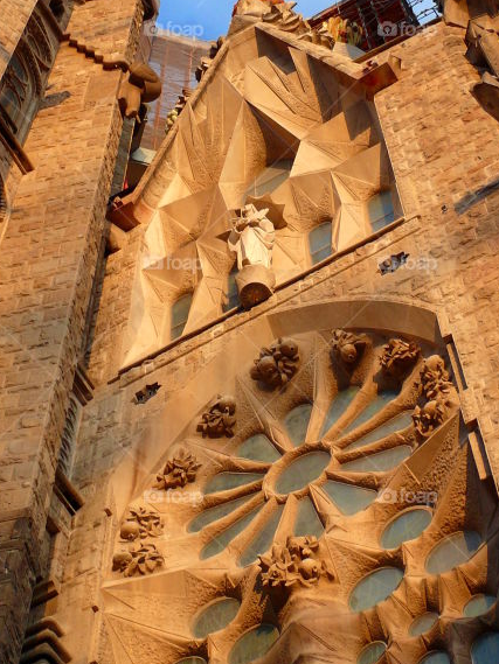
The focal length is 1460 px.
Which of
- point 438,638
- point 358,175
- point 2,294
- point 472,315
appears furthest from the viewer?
point 358,175

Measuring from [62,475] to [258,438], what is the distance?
176cm

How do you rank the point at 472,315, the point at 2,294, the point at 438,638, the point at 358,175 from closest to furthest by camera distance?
1. the point at 438,638
2. the point at 472,315
3. the point at 2,294
4. the point at 358,175

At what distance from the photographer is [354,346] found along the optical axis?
1253 centimetres

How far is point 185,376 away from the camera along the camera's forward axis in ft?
44.4

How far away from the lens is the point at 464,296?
38.2 ft

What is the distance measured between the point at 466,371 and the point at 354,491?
1.34 m

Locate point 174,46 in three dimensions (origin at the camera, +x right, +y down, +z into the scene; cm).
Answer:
(-203, -784, 3958)

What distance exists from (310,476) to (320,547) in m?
1.27

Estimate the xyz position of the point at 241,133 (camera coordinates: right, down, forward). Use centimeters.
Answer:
(-10, -251, 1843)

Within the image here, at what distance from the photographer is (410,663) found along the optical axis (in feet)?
30.8

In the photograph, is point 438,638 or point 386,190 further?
point 386,190

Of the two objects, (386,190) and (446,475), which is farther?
(386,190)

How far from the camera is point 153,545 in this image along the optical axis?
11.6m

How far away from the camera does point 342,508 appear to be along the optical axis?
36.9 ft

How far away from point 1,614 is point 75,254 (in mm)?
5235

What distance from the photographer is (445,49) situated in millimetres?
16897

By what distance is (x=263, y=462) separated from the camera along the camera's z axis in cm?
1234

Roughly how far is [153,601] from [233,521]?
1031 mm

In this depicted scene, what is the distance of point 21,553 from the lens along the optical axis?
384 inches

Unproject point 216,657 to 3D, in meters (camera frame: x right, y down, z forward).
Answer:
(-0.24, 2.26, 10.48)

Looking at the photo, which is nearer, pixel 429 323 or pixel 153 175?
pixel 429 323

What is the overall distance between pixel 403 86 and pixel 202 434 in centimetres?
560
